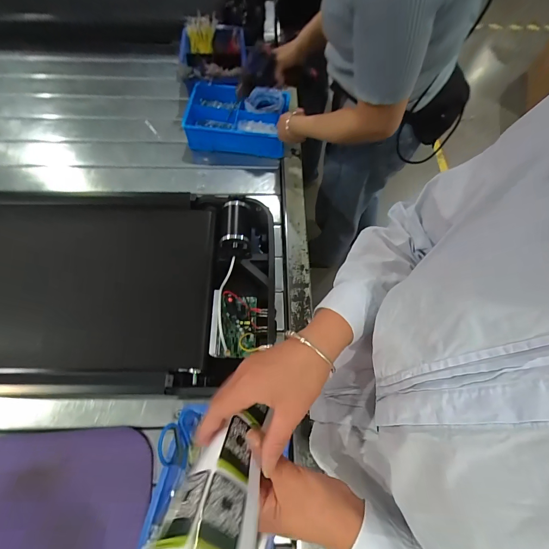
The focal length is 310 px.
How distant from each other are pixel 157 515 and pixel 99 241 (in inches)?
21.60

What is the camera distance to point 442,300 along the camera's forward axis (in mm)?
233

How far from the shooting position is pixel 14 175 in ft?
3.060

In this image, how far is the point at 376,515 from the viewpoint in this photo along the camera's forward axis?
281 mm

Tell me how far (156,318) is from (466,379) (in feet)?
2.356

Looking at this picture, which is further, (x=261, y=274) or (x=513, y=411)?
(x=261, y=274)

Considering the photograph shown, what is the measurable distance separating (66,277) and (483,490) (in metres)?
0.821

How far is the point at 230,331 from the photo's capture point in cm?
68.1

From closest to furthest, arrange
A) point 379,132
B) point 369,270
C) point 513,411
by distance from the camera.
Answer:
point 513,411 < point 369,270 < point 379,132

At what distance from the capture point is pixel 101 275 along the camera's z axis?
0.733 meters

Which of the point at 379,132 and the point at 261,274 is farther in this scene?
the point at 261,274

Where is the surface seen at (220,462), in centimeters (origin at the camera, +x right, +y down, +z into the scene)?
(-4.6, 16.0, 26.2)

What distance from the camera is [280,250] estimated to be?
0.834m

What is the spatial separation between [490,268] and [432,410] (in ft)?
0.352

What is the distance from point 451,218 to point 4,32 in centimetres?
164.2

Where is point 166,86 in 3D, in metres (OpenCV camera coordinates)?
(-0.353, -0.611, 1.004)

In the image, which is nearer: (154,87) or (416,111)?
(416,111)

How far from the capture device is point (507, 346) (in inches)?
7.66

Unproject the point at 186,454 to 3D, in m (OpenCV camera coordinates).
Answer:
(-0.159, 0.325, 0.557)

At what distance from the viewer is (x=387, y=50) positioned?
552mm

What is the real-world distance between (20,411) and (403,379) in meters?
0.764

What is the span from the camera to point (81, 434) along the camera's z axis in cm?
63.3

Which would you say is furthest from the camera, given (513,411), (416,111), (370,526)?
(416,111)
